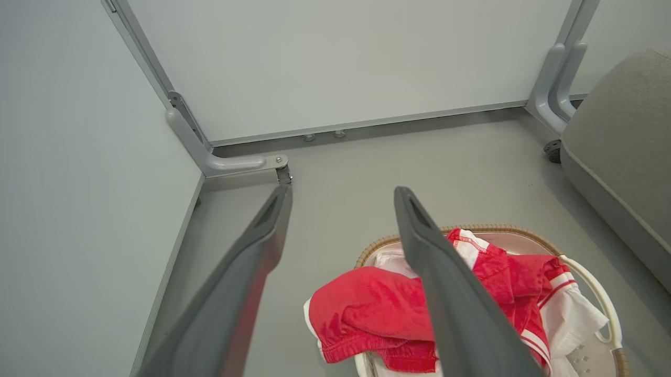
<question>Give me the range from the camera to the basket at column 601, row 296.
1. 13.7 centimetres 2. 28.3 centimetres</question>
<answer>2.</answer>
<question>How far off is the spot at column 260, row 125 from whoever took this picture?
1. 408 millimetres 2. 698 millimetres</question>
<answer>2.</answer>
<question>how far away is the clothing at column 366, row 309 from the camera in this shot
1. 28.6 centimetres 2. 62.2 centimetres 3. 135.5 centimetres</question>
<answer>1.</answer>
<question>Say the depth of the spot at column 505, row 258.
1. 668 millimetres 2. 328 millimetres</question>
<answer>2.</answer>
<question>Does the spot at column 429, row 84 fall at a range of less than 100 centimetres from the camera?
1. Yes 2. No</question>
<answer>1.</answer>
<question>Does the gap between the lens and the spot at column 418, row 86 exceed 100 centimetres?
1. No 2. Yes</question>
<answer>1.</answer>
